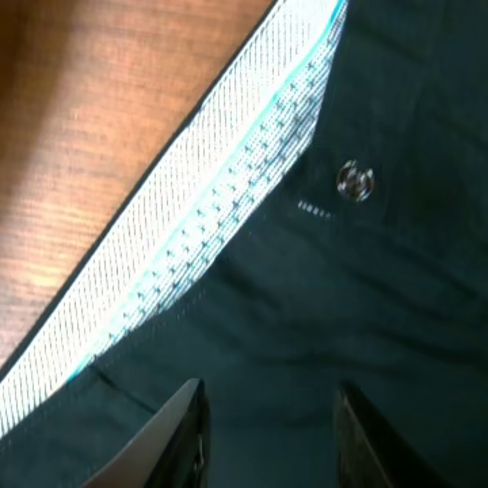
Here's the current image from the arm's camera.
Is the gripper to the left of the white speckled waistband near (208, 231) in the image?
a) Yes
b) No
b
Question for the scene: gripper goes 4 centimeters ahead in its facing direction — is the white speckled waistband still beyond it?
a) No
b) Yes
b
